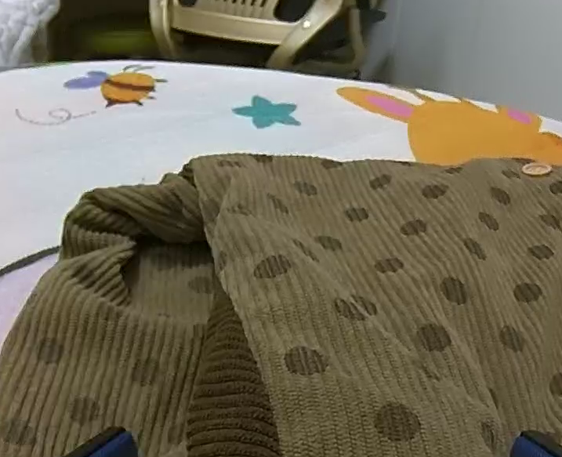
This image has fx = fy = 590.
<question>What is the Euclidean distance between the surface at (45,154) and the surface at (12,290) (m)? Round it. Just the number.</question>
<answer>0.12</answer>
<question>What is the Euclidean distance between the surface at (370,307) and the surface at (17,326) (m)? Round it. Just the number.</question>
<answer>0.11</answer>
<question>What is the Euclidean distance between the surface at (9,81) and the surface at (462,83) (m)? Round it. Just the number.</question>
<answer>1.11</answer>
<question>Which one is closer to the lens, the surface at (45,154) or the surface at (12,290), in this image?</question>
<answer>surface at (12,290)</answer>
